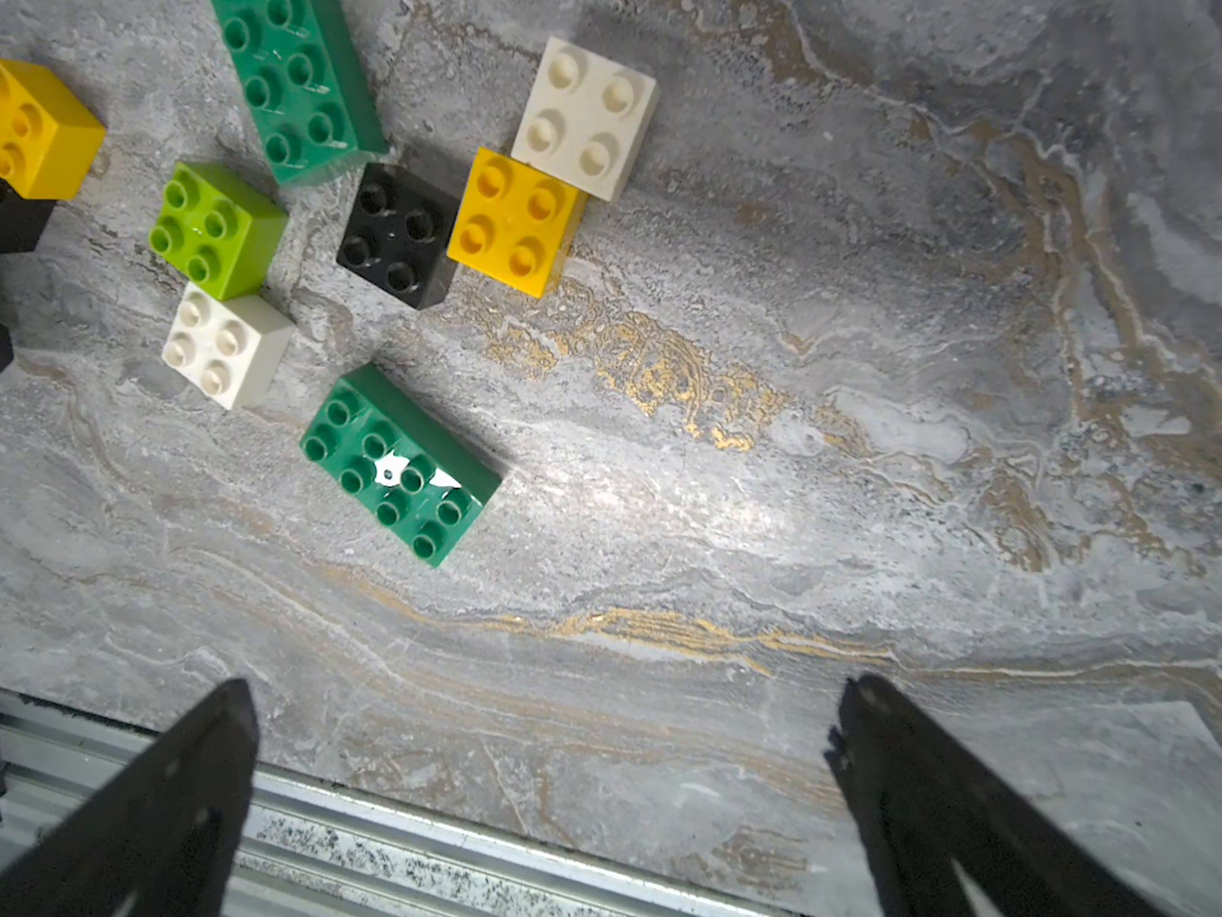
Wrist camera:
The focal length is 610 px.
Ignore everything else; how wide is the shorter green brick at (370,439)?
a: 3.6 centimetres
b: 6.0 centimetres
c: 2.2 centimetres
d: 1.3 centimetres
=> a
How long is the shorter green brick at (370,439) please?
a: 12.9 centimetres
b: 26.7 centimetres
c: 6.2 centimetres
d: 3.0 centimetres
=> c
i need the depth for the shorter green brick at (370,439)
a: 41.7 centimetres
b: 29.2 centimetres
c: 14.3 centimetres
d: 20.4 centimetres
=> d
